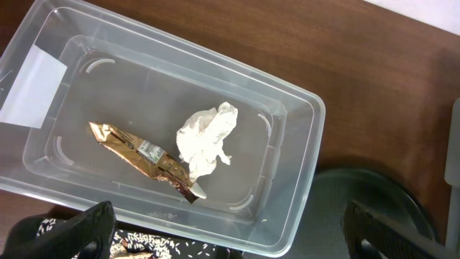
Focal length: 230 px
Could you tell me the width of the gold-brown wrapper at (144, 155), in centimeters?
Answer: 3.6 cm
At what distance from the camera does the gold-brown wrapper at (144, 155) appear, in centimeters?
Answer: 29.7 cm
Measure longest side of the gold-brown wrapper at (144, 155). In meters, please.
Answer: 0.140 m
